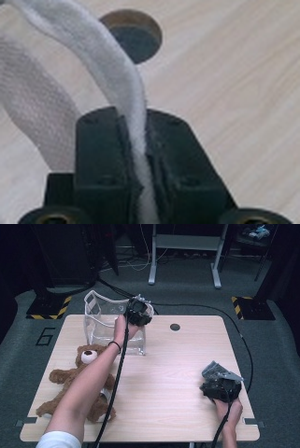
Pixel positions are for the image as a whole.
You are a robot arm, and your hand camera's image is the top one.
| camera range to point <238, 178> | 29.0 cm |
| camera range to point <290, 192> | 28.8 cm |
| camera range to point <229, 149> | 29.9 cm |
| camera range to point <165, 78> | 32.3 cm |
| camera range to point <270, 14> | 35.6 cm |
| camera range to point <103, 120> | 10.6 cm |
